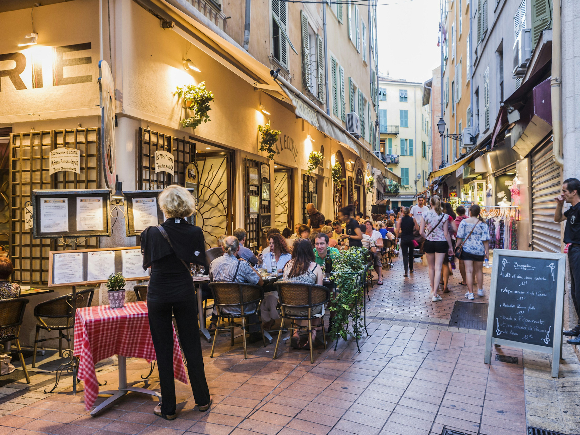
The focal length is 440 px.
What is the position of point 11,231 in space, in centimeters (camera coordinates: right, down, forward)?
(-368, 19, 597)

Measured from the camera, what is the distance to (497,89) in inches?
514

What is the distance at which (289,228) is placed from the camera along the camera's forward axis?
11440mm

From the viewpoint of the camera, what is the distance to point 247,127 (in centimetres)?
888

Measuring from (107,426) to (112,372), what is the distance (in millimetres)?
1427

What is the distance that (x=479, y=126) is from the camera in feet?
53.5

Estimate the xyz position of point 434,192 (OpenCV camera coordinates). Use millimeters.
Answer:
(10748, -1866, 32843)

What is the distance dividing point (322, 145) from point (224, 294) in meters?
10.7

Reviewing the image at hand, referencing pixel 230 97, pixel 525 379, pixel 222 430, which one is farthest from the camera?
pixel 230 97

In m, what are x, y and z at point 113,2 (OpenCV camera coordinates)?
(-2.15, -2.62, 5.45)

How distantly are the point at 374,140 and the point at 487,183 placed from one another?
10382mm

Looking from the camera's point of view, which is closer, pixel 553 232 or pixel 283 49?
pixel 553 232

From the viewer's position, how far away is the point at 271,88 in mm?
8666

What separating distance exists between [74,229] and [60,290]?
99cm

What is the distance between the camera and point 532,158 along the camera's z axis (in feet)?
29.8

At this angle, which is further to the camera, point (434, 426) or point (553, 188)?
point (553, 188)

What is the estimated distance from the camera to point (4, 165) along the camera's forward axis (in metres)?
6.32

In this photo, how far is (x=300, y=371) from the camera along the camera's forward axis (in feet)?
15.0

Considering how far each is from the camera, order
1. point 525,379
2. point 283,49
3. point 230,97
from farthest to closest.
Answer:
point 283,49 > point 230,97 > point 525,379

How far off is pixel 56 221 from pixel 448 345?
4.87 meters

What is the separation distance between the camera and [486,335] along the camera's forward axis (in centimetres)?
468

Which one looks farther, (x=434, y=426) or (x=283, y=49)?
(x=283, y=49)

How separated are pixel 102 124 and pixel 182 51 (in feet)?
8.41
